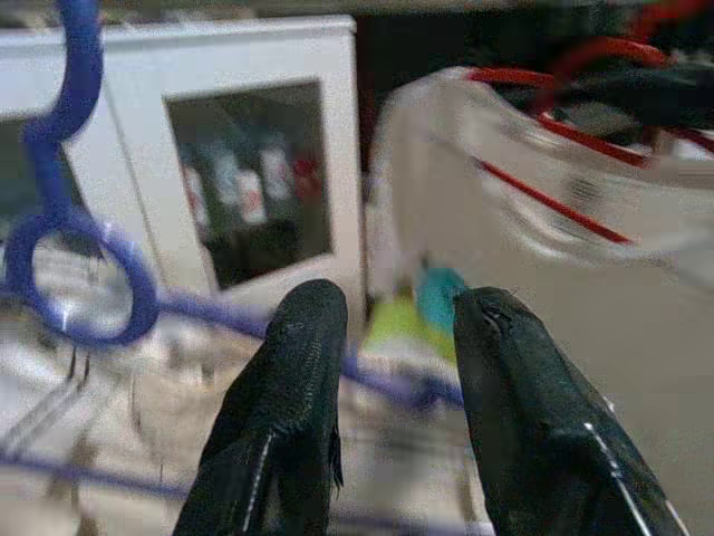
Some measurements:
How far away from the viewer does the point at <59, 316> sit (mm)? Roughly is fine. -> 123 mm
What distance separates the point at <319, 476> from the camera (mm)? Roughly is fine. -> 65 mm
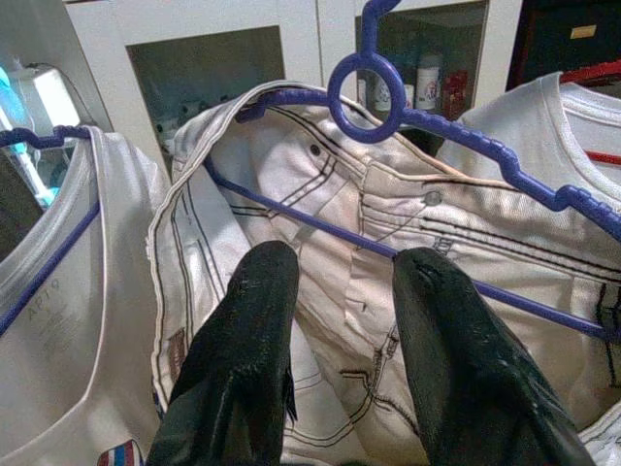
How far away from the viewer does the point at <249, 263> sit (mm)? Roughly is fine. -> 86 mm
What distance separates the point at <333, 89> from the camera (mm)? Roughly is fine. -> 194 mm
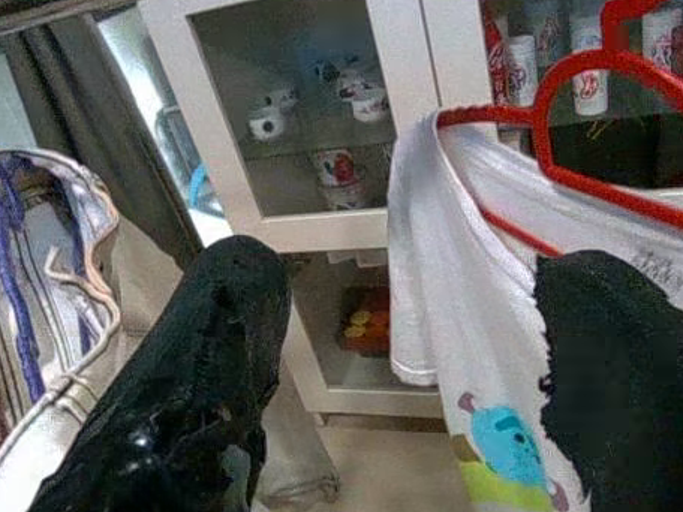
How far away from the viewer does the point at <580, 120> sit (mm)? Roughly is fine. -> 712 mm
What distance separates the point at <18, 57> from the camera (mm)? Roughly is fine. -> 1167 mm
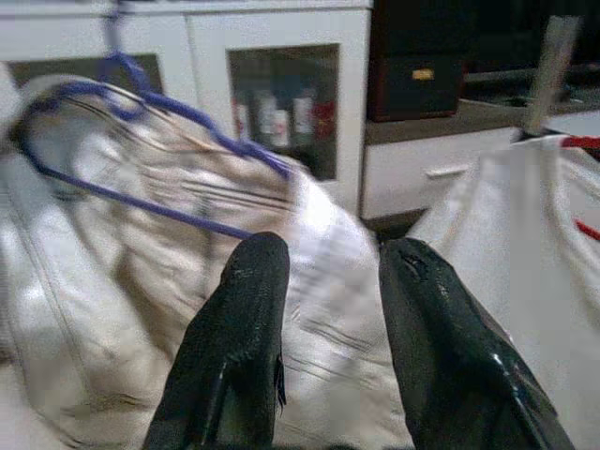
How far away from the viewer does the point at <159, 195> sit (mm)? Roughly is fine. -> 238 mm
What distance separates the point at <388, 154> from the camera (mm)? Roughly is fine. -> 930 mm
